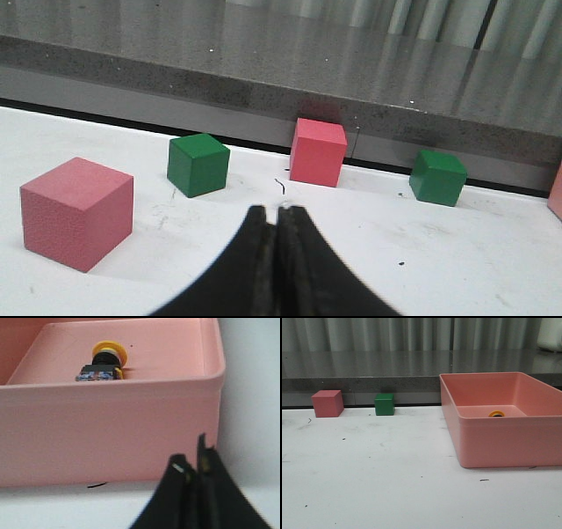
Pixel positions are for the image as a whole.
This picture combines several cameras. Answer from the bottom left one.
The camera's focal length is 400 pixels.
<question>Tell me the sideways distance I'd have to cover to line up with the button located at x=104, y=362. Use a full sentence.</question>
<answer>The side offset from the fingertips to the button located at x=104, y=362 works out to 0.092 meters left.</answer>
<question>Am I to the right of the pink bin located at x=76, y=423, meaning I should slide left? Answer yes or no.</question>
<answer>Yes.</answer>
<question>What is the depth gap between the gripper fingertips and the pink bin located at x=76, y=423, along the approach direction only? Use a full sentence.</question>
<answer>The remaining forward travel before the fingers are even with the pink bin located at x=76, y=423 is 0.153 meters.</answer>
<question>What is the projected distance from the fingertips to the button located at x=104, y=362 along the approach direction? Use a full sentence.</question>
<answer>The remaining forward travel before the fingers are even with the button located at x=104, y=362 is 0.300 meters.</answer>
